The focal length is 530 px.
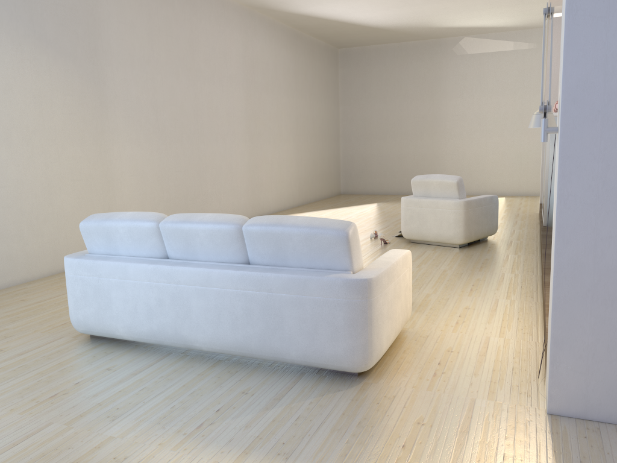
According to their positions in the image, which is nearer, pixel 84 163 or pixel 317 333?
pixel 317 333

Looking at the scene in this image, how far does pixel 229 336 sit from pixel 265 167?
698cm

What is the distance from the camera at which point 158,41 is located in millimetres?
6923

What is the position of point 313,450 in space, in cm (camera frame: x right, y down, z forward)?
(2, 90, 221)

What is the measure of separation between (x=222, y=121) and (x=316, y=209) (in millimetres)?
2954

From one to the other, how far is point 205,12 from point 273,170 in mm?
3177

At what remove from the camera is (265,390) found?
277cm

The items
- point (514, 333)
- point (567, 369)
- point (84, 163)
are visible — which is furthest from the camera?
point (84, 163)

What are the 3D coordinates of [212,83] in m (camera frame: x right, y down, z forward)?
(-1.45, -2.25, 8.13)

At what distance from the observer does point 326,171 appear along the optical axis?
12694 millimetres

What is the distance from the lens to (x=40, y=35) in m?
5.29

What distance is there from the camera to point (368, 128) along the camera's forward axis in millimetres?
13162

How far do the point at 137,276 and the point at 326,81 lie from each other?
10.0 metres

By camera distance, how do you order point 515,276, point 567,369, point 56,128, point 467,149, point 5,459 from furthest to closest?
point 467,149, point 56,128, point 515,276, point 567,369, point 5,459

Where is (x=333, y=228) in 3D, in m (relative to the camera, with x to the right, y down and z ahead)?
(0.13, -0.01, 2.81)

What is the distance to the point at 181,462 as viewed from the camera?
2151 millimetres

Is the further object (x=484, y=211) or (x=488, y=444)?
(x=484, y=211)

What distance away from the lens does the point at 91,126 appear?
19.5 feet

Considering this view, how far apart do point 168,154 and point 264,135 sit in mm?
2852

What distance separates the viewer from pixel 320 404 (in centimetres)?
260

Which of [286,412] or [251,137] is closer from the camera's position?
[286,412]

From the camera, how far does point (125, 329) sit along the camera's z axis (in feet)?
11.0

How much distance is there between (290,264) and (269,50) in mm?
7679
